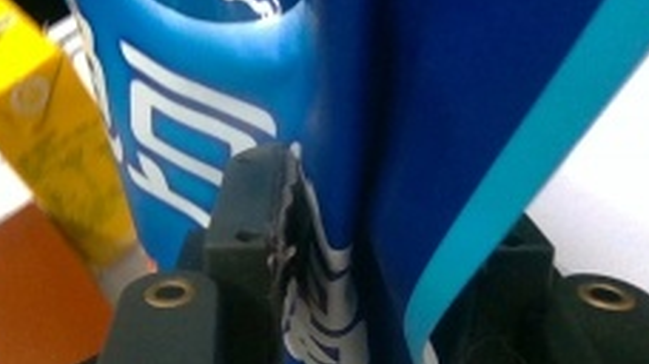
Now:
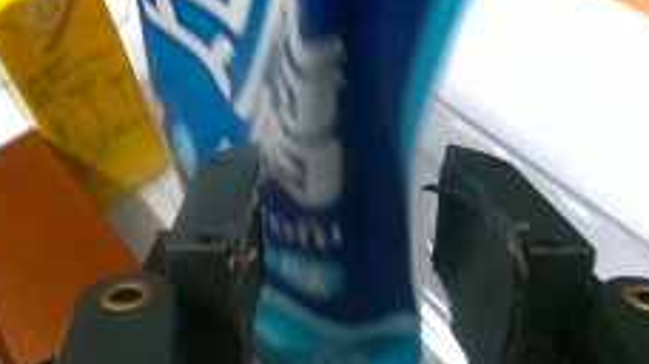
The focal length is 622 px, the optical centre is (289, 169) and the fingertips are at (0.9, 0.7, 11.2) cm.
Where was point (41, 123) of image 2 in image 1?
[37, 196]
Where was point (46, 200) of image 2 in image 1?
[44, 268]
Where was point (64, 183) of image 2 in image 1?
[59, 252]
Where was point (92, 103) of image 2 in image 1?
[83, 172]
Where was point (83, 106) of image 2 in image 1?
[75, 176]
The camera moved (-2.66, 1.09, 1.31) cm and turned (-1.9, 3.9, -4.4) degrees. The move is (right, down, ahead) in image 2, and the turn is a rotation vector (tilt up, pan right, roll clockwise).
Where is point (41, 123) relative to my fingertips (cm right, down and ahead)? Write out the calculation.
Same point in image 1: (37, 196)
Lens distortion: small
Corrected for the turn = (37, 196) rotated by (1.9, -3.9, 4.4) degrees = (-14, 154)
Disparity in x = -14 - 41 = -55 px
Pixels from centre = -14 - 289 = -303 px
Depth = (focal length · move right - pixels from centre · move ahead) / disparity = (622 · (-2.66) - (-303) · 1.31) / (-55) = (-1654.52 - (-396.93)) / (-55) = -1257.59 / (-55) = 22.9 cm
Right of the camera = (x - centre x) · depth / focal length = (41 - 289) · 22.9 / 622 = -9.1 cm
Down from the camera = (y - centre y) · depth / focal length = (123 - 169) · 22.9 / 622 = -1.7 cm
From the fingertips = (right, down, depth) - fingertips = (-9.1, -1.7, 22.9) - (0.9, 0.7, 11.2) = (-10.0, -2.4, 11.7) cm
Between the fingers? no
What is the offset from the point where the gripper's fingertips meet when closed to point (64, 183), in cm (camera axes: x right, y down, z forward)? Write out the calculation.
Same point in image 1: (59, 252)
Lens distortion: small
Corrected for the turn = (59, 252) rotated by (1.9, -3.9, 4.4) degrees = (5, 213)
Disparity in x = 5 - 64 = -59 px
Pixels from centre = 5 - 289 = -284 px
Depth = (focal length · move right - pixels from centre · move ahead) / disparity = (622 · (-2.66) - (-284) · 1.31) / (-59) = (-1654.52 - (-372.04)) / (-59) = -1282.48 / (-59) = 21.7 cm
Right of the camera = (x - centre x) · depth / focal length = (64 - 289) · 21.7 / 622 = -7.8 cm
Down from the camera = (y - centre y) · depth / focal length = (183 - 169) · 21.7 / 622 = 0.5 cm
From the fingertips = (right, down, depth) - fingertips = (-7.8, 0.5, 21.7) - (0.9, 0.7, 11.2) = (-8.7, -0.2, 10.5) cm
Between the fingers? no
